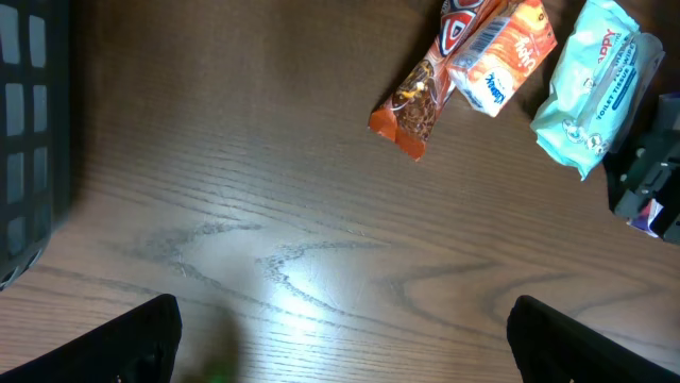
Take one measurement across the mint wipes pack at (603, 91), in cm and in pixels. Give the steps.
True size: about 6.6 cm
Edge pixels: (556, 69), (637, 108)
Size in the image = sqrt((637 - 556)^2 + (108 - 69)^2) = 90 px
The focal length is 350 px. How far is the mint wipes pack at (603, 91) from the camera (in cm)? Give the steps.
Distance = focal length * true size / size in the image = 350 * 6.6 / 90 = 25.7 cm
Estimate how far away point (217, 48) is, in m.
0.249
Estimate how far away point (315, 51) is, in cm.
25.8
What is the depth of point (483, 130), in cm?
29.2
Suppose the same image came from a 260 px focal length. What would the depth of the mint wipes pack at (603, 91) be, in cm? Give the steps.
Distance = focal length * true size / size in the image = 260 * 6.6 / 90 = 19.1 cm
